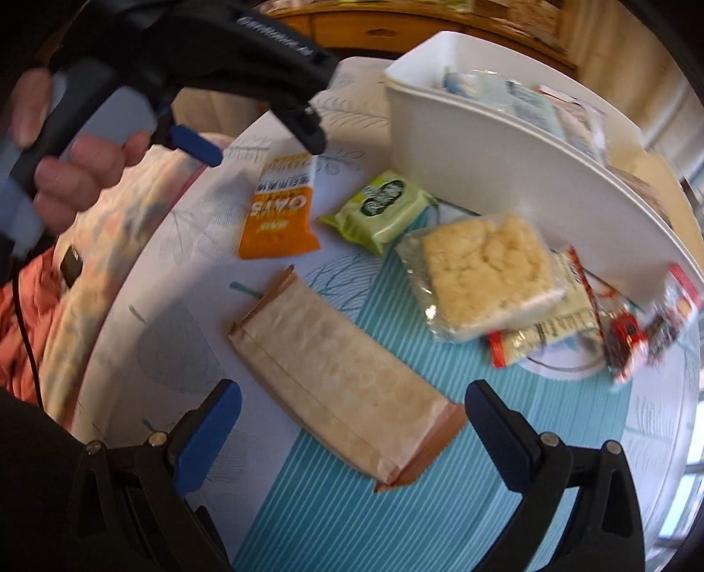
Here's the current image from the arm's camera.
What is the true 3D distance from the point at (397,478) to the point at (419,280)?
around 9.9 centimeters
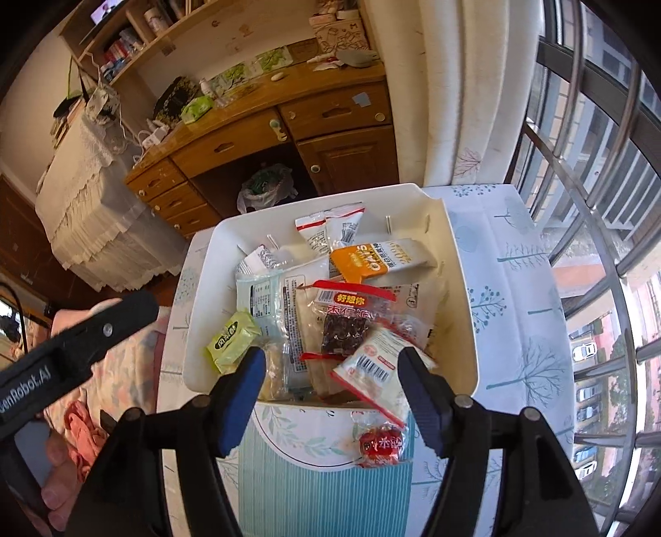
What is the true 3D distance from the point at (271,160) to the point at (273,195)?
around 23.7 centimeters
